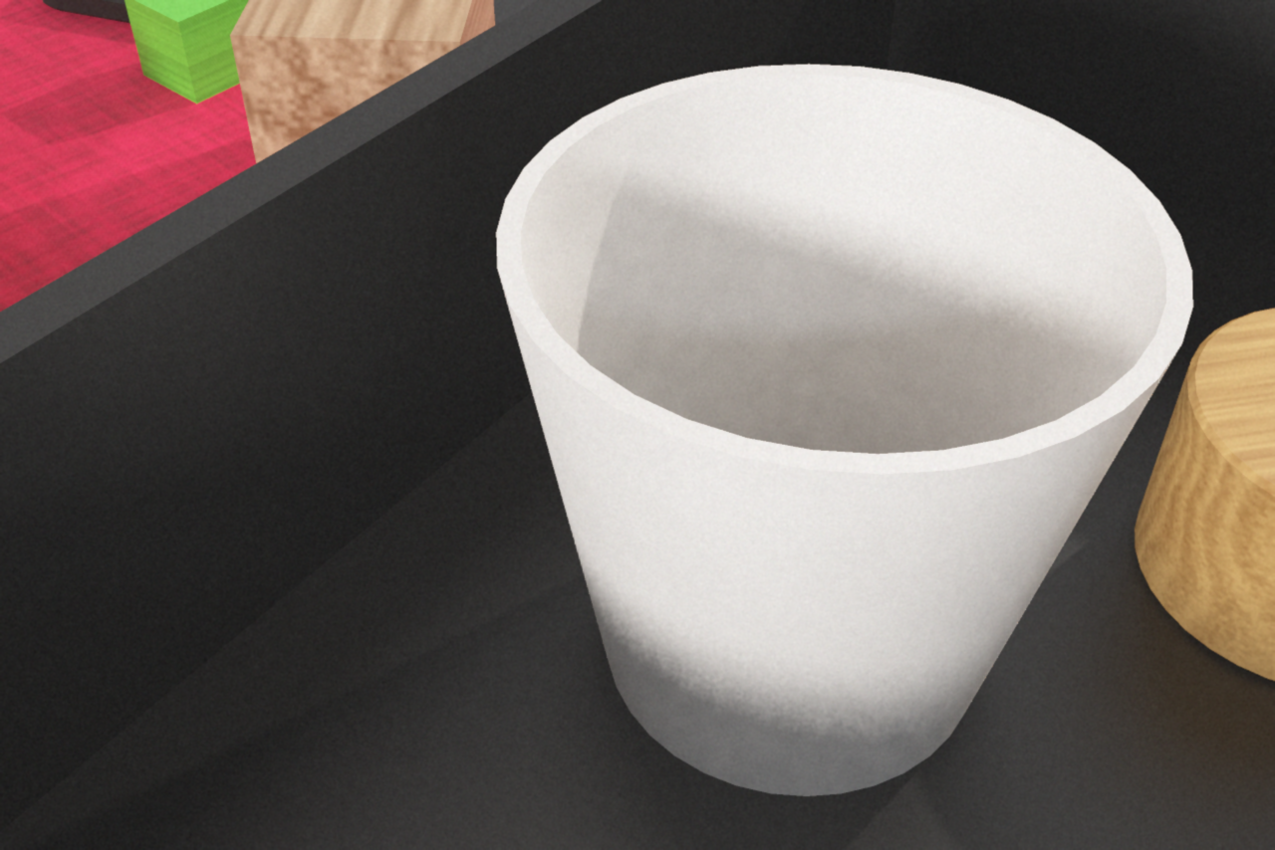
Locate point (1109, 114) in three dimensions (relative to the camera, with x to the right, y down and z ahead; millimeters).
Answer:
(106, -70, 325)

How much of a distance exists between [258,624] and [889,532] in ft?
0.397

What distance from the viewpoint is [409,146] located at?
0.720 feet

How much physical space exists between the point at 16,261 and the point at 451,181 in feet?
0.442

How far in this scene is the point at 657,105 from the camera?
206 mm

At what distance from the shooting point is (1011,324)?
0.214 meters

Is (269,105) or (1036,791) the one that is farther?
(269,105)

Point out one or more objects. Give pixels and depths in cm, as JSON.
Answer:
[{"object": "cup", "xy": [835, 335], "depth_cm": 23.3}]

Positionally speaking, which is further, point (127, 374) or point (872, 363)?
point (872, 363)

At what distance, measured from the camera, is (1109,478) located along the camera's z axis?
263mm

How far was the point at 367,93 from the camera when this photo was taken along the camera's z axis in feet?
0.985

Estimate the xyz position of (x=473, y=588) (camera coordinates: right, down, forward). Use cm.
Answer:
(-2.8, 2.8, 24.3)

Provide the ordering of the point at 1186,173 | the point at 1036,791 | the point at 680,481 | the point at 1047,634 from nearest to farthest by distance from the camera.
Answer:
the point at 680,481 → the point at 1036,791 → the point at 1047,634 → the point at 1186,173

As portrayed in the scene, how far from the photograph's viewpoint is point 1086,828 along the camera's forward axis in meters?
0.209

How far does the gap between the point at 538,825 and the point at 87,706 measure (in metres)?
0.069

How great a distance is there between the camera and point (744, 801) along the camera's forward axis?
0.697 feet

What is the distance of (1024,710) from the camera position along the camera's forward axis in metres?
0.225

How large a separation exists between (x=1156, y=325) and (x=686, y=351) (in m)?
0.081
